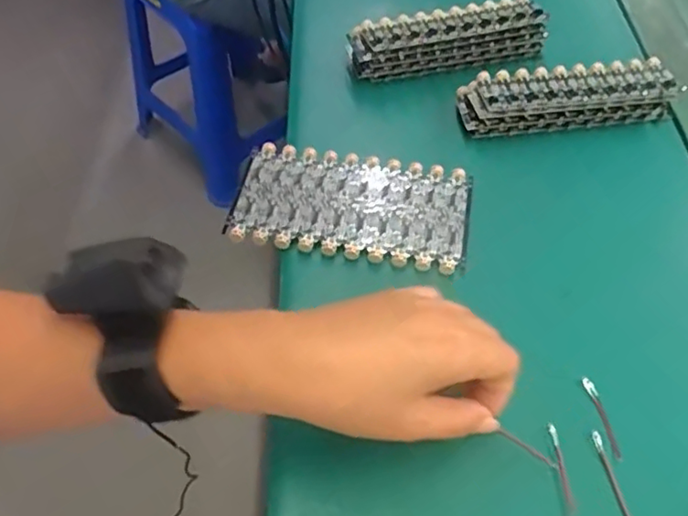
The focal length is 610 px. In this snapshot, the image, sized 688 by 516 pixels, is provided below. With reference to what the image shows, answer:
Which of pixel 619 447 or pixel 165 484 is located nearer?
pixel 619 447

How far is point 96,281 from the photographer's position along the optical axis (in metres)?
0.280

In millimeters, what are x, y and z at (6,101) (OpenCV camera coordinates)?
(-886, -413, 1598)

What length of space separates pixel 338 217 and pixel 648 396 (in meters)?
0.221

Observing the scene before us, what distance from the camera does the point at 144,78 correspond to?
1.372 metres

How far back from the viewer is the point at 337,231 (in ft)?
1.363

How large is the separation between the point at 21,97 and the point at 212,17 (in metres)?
0.853

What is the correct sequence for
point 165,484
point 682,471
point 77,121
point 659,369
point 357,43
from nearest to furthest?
point 682,471 → point 659,369 → point 357,43 → point 165,484 → point 77,121

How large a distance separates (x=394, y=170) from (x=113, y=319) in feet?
0.767

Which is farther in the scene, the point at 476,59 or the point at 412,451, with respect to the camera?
the point at 476,59

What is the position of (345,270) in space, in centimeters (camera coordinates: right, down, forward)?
(0.1, 0.8, 40.8)

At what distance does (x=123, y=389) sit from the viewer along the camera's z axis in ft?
0.959

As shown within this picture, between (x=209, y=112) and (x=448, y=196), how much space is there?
1017 mm

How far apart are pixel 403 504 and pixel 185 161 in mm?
1284

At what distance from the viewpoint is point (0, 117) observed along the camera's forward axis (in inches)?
61.68

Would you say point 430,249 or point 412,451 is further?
point 430,249

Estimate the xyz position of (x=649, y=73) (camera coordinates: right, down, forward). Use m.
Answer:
(0.242, -0.146, 0.481)

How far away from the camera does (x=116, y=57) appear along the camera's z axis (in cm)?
169.4

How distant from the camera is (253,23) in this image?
1059mm

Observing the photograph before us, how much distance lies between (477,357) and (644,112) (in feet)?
0.980

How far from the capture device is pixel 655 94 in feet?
1.531

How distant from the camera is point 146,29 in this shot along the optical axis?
49.12 inches

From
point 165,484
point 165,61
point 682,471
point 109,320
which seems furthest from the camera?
point 165,61
